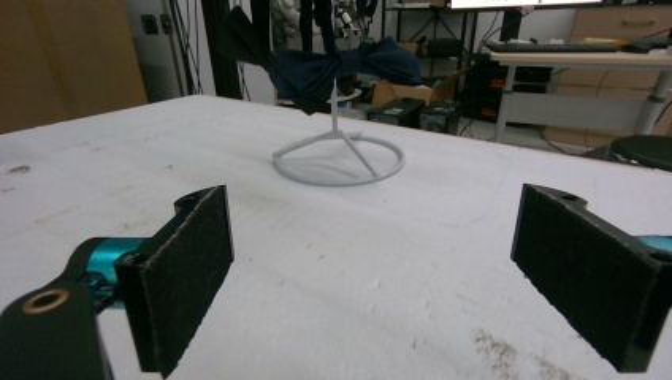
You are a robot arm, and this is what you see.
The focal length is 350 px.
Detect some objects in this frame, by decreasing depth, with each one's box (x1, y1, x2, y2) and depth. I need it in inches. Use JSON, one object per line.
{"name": "black box", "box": [426, 38, 463, 59], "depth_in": 111.8}
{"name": "cardboard box", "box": [371, 70, 464, 108], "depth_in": 108.1}
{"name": "black box", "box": [418, 101, 460, 135], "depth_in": 68.1}
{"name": "black box", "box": [368, 98, 425, 128], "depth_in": 66.6}
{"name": "cardboard box", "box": [0, 0, 146, 133], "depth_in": 62.1}
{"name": "white desk", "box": [491, 51, 672, 141], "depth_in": 60.8}
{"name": "black keyboard", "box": [485, 41, 618, 54], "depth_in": 52.5}
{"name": "green round stool", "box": [609, 135, 672, 171], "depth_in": 38.3}
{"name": "white wire stand", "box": [273, 82, 406, 187], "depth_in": 14.5}
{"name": "white desk", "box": [0, 97, 672, 380], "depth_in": 8.0}

